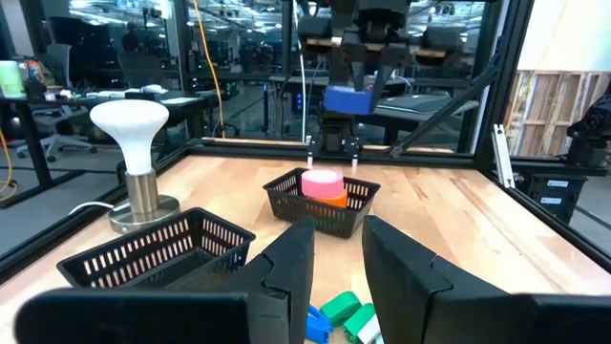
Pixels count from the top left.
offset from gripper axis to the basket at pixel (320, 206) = right: 6 millimetres and down: 134 millimetres
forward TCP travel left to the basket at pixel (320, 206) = 299 millimetres
